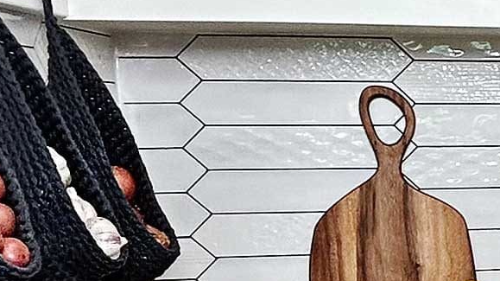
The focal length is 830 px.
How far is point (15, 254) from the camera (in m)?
0.854
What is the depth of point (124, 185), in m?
1.185
